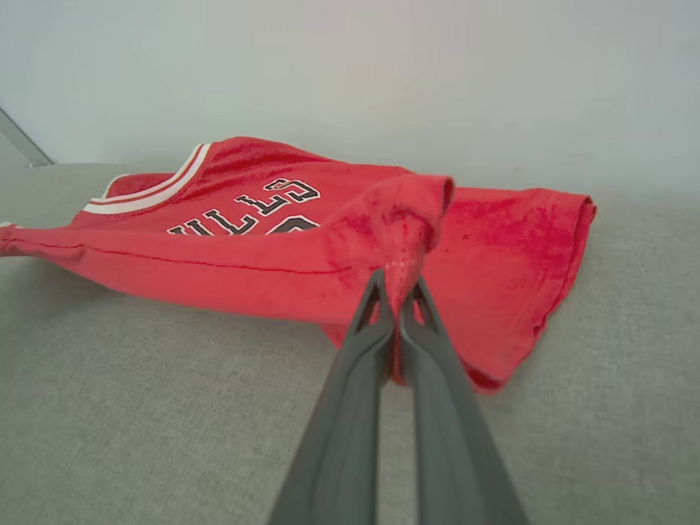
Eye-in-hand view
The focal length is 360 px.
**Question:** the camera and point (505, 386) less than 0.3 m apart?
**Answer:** Yes.

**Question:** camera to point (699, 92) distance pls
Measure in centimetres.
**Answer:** About 30.6 cm.

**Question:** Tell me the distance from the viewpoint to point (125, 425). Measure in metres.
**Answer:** About 0.220 m.

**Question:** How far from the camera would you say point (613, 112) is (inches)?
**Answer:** About 13.7 in.

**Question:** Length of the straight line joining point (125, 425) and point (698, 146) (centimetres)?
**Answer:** About 57.2 cm.

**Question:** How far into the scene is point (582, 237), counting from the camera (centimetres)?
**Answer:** About 25.0 cm.

